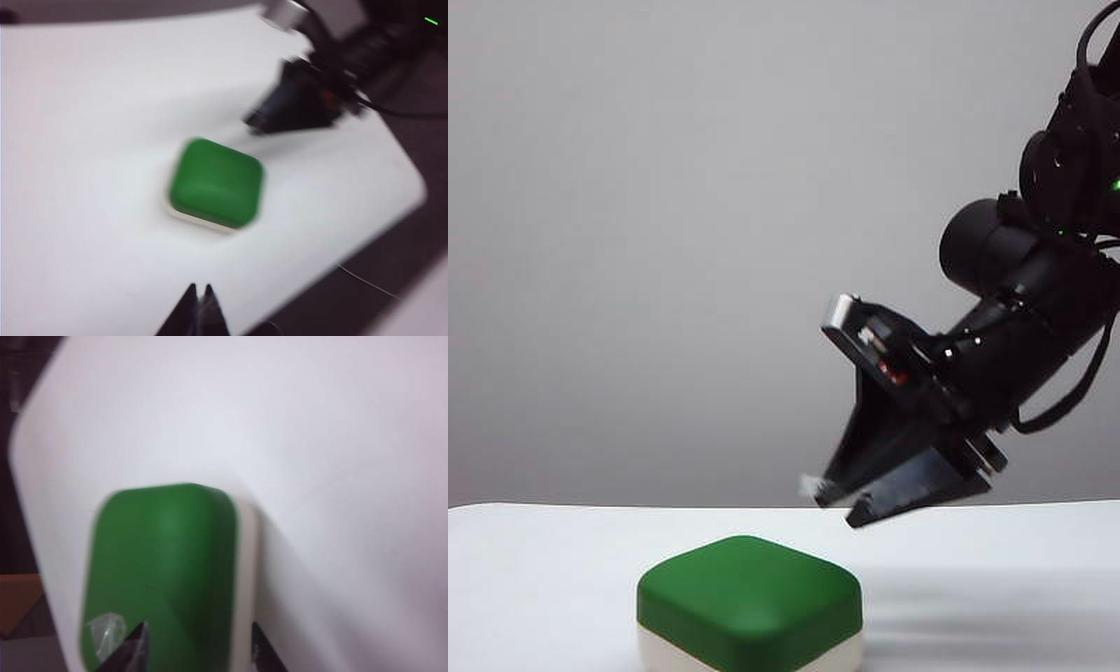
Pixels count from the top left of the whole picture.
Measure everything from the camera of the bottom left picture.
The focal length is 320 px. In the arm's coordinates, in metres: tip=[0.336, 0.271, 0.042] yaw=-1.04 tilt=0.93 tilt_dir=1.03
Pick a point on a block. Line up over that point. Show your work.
Block: at (161, 560)
Spot straight below the gripper: (301, 609)
Offset right in the picture ≈ -0.043 m
Offset up in the picture ≈ 0.022 m
Picture right, in the arm's axes = (cos(yaw), sin(yaw)) = (cos(-1.04), sin(-1.04)) = (0.506, -0.862)
Picture up, in the arm's axes = (-sin(yaw), cos(yaw)) = (0.862, 0.506)
Move = offset right · picture right + offset up · picture up = -0.043 · (0.506, -0.862) + 0.022 · (0.862, 0.506) = (-0.003, 0.048) m
Goal = tip + move = (0.336, 0.271) + (-0.003, 0.048) = (0.333, 0.319) m
Distance to move = √((-0.003)² + 0.048²) = 0.048 m
Lined up before moving (within 0.02 m)? 0.048 ≥ 0.02, so no
